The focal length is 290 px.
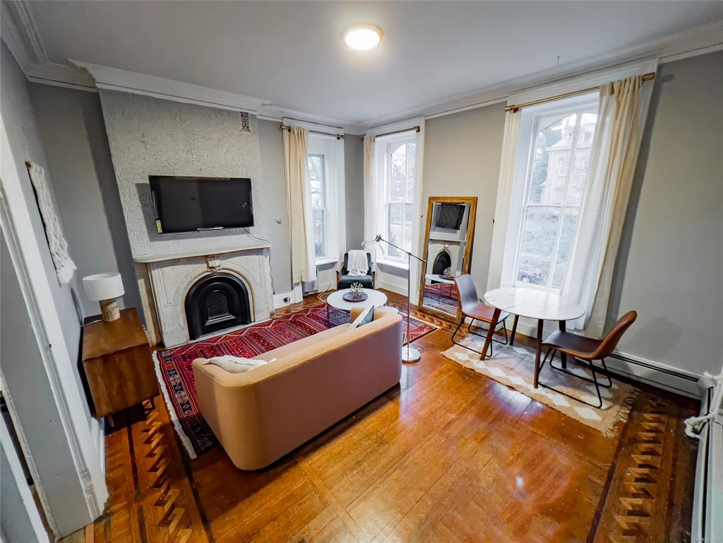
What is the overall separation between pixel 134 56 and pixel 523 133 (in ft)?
12.0

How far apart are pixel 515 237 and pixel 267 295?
3193mm

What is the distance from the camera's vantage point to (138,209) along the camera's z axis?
299 centimetres

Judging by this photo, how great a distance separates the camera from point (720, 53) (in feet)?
6.64

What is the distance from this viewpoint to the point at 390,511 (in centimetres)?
155

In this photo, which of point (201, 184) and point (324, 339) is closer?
point (324, 339)

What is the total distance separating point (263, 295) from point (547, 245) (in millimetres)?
3499

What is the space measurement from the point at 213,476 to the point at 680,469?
2.86 meters

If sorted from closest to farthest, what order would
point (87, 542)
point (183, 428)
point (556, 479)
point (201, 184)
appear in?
point (87, 542)
point (556, 479)
point (183, 428)
point (201, 184)

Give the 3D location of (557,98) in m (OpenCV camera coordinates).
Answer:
(1.85, -1.63, 2.73)

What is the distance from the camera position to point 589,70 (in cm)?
254

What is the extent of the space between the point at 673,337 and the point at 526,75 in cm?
266

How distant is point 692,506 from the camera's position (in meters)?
1.56

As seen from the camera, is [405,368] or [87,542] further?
[405,368]

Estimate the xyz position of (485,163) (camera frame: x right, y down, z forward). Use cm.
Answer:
(144, -125, 335)

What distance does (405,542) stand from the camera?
141 centimetres

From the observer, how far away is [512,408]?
7.54 feet

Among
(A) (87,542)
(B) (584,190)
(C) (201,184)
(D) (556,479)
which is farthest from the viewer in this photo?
(C) (201,184)

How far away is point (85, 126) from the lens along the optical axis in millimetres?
2764

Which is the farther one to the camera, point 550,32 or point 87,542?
point 550,32

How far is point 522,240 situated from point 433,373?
6.22 ft

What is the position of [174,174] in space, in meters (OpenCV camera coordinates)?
(-2.03, -1.04, 3.12)

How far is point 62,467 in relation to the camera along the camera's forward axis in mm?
1384
